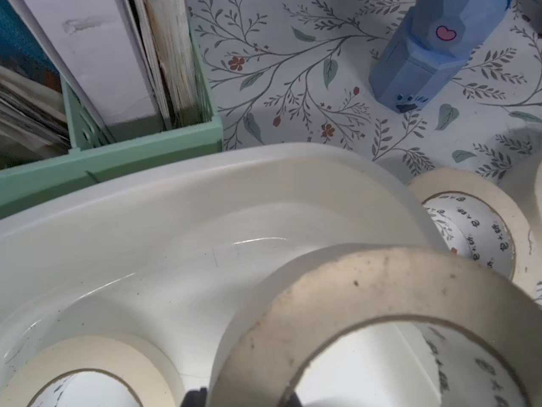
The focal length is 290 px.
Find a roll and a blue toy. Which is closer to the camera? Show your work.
Roll: at (477, 217), depth ≈ 23.1 cm
Blue toy: at (455, 16), depth ≈ 19.5 cm
Depths: 19.5 < 23.1
Closer: blue toy
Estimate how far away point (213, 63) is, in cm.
27.6
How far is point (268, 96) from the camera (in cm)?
27.1
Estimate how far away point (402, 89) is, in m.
0.25
